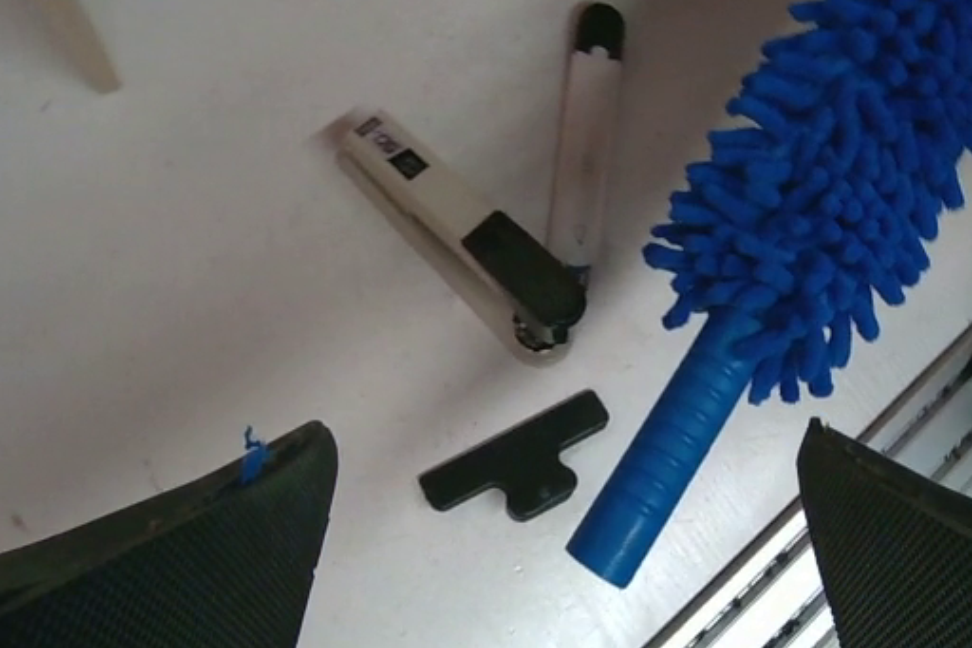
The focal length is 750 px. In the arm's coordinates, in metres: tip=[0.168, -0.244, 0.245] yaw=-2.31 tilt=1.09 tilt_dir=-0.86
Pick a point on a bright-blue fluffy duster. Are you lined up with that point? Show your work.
Bright-blue fluffy duster: at (811, 209)
Going straight down, the gripper lands at: (462, 475)
Error right in the image ≈ 0.098 m
Error up in the image ≈ 0.083 m
Image right, in the arm's axes = (cos(yaw), sin(yaw)) = (cos(-2.31), sin(-2.31)) = (-0.674, -0.739)
Image up, in the arm's axes = (-sin(yaw), cos(yaw)) = (0.739, -0.674)
Move = error right * image right + error up * image up = 0.098 * (-0.674, -0.739) + 0.083 * (0.739, -0.674) = (-0.005, -0.128) m
Target = tip + move = (0.168, -0.244) + (-0.005, -0.128) = (0.163, -0.372) m
Length of the move = sqrt((-0.005)^2 + (-0.128)^2) = 0.128 m
Lined up (within 0.02 m)? 0.128 >= 0.02, so no
